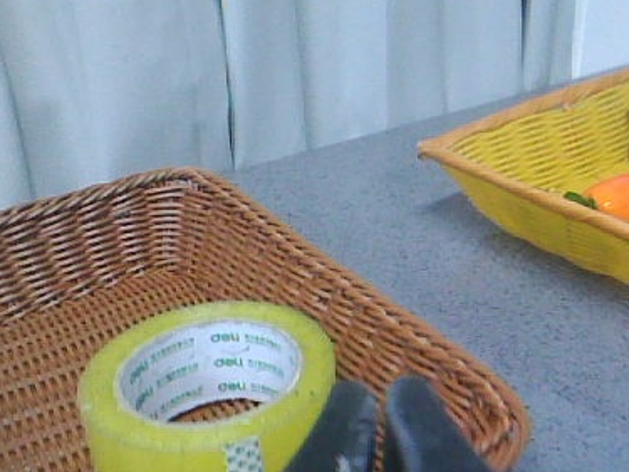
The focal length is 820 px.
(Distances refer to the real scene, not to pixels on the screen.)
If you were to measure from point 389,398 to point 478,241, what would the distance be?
1.610ft

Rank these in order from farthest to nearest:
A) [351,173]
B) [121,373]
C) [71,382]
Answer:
[351,173], [71,382], [121,373]

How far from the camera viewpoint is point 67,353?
0.472 meters

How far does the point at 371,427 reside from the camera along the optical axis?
3.87 inches

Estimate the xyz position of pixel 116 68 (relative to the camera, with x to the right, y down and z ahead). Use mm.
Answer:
(-145, -123, 624)

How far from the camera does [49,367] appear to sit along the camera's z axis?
0.462m

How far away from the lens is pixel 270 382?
403mm

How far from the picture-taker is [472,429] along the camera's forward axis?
1.106ft

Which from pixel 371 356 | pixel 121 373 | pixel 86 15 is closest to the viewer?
pixel 121 373

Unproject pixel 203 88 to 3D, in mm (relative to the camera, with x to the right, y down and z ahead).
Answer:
(-87, -117, 667)

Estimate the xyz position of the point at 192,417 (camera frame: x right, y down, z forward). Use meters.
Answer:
(-0.060, 0.089, 0.410)

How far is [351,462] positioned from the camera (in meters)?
0.086

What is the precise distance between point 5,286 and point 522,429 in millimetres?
328

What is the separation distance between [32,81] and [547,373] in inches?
17.03

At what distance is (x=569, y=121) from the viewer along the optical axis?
2.120ft

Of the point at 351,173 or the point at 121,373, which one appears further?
the point at 351,173

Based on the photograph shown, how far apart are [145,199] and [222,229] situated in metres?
0.062

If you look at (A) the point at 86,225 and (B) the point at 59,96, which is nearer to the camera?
(A) the point at 86,225

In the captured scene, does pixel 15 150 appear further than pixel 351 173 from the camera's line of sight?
No

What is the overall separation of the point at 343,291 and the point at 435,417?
1.049ft

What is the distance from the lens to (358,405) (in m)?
0.101

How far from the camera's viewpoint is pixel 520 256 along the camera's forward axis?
0.561 metres

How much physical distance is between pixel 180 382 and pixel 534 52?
0.613 meters
